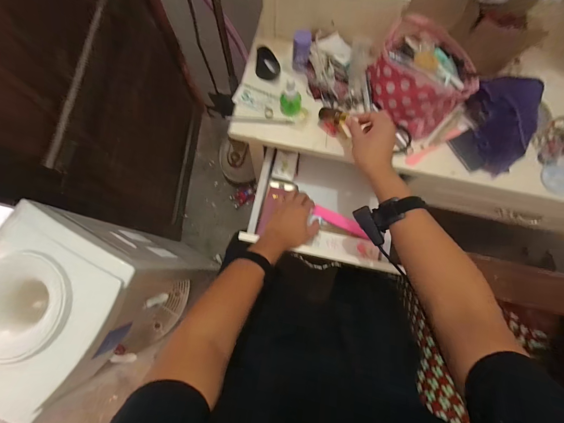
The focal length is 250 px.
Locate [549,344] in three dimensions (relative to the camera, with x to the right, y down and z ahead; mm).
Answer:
(745, 371, 711)

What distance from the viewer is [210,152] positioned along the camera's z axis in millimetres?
1307

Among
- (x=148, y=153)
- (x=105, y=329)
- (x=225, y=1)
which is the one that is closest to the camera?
(x=105, y=329)

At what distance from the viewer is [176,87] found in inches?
42.44

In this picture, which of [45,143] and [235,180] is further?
[235,180]

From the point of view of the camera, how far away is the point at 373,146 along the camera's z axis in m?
0.41

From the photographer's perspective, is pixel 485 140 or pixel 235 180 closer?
pixel 485 140

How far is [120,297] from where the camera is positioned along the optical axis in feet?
1.40

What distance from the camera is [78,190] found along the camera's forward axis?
67.7 cm

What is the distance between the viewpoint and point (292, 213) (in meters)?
0.51

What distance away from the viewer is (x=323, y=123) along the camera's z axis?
0.53m

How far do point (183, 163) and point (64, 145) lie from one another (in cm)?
61.1

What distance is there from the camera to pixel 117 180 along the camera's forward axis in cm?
83.0

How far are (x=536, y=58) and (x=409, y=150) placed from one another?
378 mm

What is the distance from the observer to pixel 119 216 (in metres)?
0.88

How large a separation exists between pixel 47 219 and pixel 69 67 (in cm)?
35.8

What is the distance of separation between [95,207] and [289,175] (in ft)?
1.96

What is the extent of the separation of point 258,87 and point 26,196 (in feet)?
1.79

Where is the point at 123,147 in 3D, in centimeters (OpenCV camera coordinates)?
(-51.2, -20.6, 82.3)

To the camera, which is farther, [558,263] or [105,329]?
[558,263]

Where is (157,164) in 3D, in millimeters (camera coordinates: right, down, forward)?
(-494, -188, 1010)

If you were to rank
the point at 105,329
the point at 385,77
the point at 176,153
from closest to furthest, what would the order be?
the point at 105,329 → the point at 385,77 → the point at 176,153

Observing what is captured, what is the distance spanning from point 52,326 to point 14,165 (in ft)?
1.07
